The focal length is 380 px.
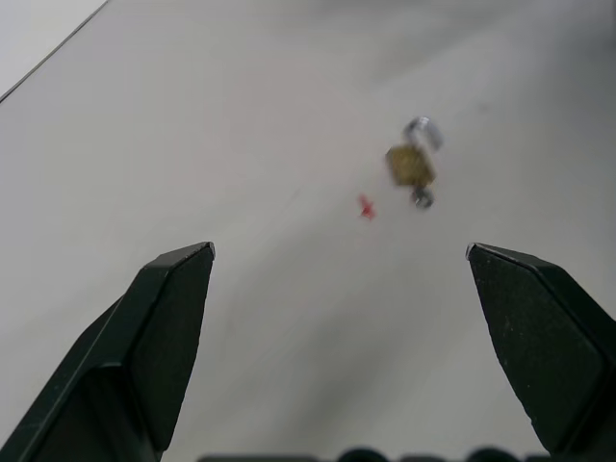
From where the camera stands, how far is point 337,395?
155mm

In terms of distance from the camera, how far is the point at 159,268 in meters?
0.076

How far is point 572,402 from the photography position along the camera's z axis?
0.212 ft

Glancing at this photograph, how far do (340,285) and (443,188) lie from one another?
0.095m

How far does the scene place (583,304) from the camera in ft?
0.227

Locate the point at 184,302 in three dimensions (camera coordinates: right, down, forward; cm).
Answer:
(-2.6, 1.5, 7.9)

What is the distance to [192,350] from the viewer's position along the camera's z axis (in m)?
0.082

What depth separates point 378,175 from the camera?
0.742 ft

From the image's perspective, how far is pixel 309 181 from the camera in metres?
0.216

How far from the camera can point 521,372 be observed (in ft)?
0.263

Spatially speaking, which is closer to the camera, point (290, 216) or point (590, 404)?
point (590, 404)

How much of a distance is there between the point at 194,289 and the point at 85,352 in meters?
0.029

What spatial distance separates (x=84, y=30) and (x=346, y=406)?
27.2 cm

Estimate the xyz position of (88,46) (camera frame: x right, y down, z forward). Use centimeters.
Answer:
(-13.9, -11.7, 23.7)

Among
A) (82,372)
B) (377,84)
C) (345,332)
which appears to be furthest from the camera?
(377,84)

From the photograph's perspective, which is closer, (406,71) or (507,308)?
(507,308)

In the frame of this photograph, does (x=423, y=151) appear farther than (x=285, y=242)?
Yes

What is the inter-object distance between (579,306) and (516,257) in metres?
0.020

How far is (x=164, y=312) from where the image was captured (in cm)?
6.9

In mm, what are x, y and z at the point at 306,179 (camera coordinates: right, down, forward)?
(-1, -30, 216)

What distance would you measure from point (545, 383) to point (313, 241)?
0.133 metres

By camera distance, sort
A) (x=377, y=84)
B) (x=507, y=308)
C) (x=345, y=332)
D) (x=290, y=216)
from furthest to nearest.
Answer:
1. (x=377, y=84)
2. (x=290, y=216)
3. (x=345, y=332)
4. (x=507, y=308)
